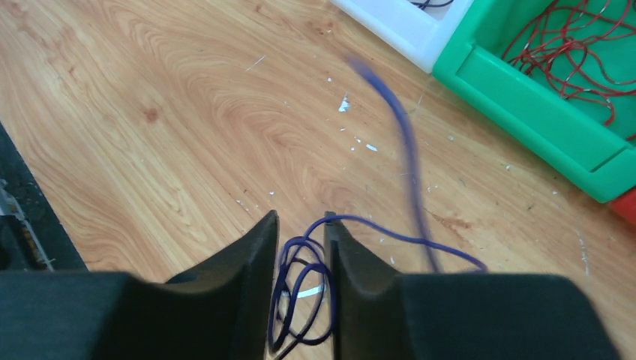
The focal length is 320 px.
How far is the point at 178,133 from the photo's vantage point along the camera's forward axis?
0.274 meters

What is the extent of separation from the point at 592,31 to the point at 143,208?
35.1 cm

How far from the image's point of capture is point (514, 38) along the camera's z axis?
0.228 meters

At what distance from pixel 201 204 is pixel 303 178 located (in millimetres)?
81

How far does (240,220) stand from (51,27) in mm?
353

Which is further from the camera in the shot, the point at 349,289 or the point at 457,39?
the point at 457,39

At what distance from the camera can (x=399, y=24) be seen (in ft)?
0.712

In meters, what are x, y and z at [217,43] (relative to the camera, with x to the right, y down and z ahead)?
(-0.092, -0.128, 0.303)

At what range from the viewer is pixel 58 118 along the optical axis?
1.029 ft

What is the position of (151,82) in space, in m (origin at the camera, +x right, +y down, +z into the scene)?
(-0.155, -0.091, 0.303)

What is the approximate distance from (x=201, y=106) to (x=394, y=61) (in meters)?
0.166

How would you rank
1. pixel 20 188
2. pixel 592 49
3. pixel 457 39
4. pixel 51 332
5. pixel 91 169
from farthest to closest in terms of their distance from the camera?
pixel 20 188, pixel 91 169, pixel 592 49, pixel 457 39, pixel 51 332

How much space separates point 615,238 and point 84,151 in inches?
15.70

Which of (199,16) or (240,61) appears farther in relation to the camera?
(199,16)

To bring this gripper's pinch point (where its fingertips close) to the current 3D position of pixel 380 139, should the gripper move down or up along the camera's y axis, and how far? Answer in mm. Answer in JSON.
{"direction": "up", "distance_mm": 47}

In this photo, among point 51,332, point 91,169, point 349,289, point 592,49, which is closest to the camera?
point 51,332

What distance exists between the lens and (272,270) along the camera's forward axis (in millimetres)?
126

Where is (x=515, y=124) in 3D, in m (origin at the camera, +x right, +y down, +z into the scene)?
(0.114, -0.031, 0.181)

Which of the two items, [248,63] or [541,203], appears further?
[248,63]

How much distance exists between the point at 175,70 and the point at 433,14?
233mm

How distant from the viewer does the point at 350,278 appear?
0.074 m

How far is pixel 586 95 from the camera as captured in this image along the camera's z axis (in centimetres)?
20.6

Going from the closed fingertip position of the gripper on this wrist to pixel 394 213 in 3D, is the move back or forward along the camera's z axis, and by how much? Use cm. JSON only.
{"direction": "forward", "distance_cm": 6.2}

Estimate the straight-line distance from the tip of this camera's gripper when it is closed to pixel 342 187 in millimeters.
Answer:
81

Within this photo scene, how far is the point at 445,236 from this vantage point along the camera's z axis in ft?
0.653

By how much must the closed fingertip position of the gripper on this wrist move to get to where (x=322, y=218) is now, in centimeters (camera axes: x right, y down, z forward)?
(1.1, 0.7, 6.6)

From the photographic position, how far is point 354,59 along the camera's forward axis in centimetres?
26.1
